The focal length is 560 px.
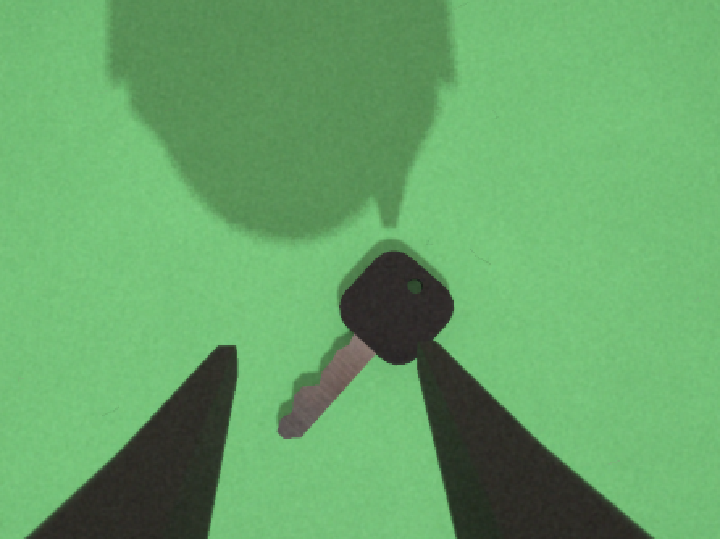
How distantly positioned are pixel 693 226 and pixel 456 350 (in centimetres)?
7.1

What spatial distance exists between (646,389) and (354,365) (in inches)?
2.88

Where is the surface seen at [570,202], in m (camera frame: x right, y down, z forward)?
(0.056, -0.018, 0.154)

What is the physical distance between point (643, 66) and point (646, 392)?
0.295 ft

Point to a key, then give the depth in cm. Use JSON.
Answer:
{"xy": [375, 331], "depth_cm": 14.4}

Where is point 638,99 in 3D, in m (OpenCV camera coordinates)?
(0.077, -0.048, 0.160)

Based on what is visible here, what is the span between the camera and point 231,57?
0.525 feet

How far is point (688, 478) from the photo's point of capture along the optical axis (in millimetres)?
142

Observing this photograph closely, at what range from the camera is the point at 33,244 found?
149mm

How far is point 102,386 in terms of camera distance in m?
0.143

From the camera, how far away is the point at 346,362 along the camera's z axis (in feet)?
0.468

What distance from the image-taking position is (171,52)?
160 mm

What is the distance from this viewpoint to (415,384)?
0.475ft

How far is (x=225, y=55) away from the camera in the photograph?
0.160 metres
